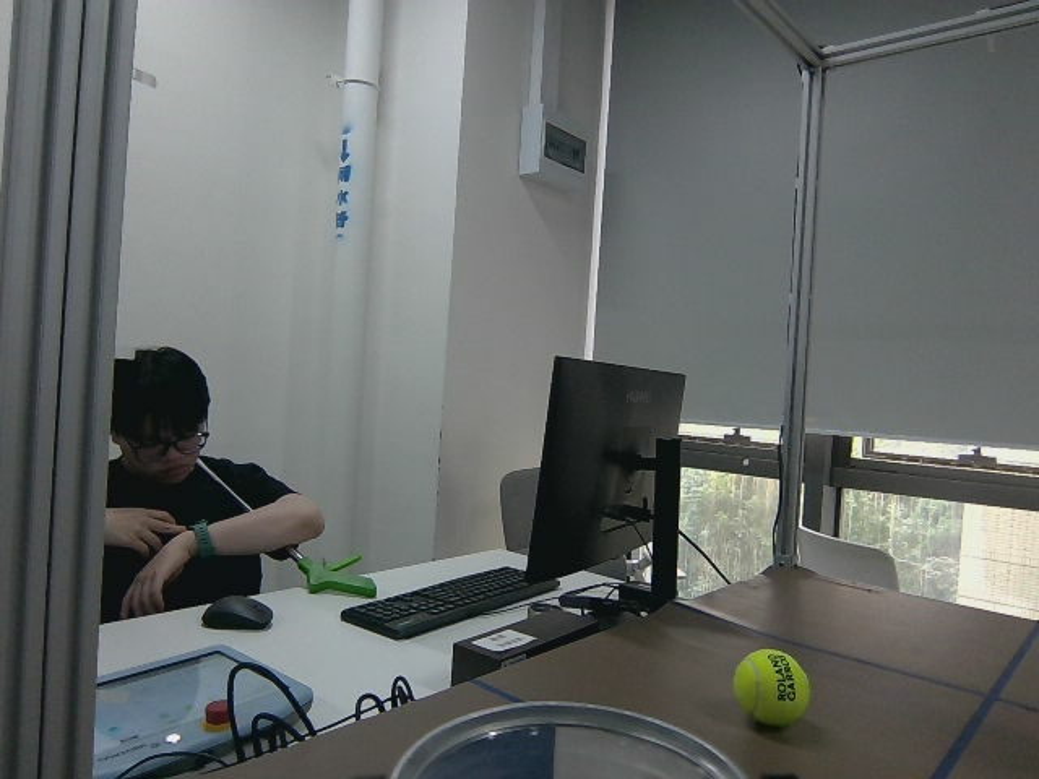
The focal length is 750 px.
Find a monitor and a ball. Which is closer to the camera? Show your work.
Monitor: at (596, 510), depth ~ 117.3 cm
Ball: at (770, 680), depth ~ 69.3 cm
Depths: 69.3 < 117.3
Closer to the camera: ball
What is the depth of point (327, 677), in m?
1.007
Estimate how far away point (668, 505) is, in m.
1.214
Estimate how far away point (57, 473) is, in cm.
45.9
